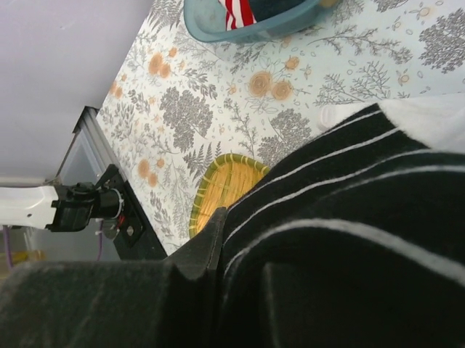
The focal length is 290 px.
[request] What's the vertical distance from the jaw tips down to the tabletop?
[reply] roughly 23.1 cm
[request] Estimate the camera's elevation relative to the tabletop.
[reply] roughly 35.0 cm
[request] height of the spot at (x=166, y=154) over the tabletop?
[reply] roughly 0.0 cm
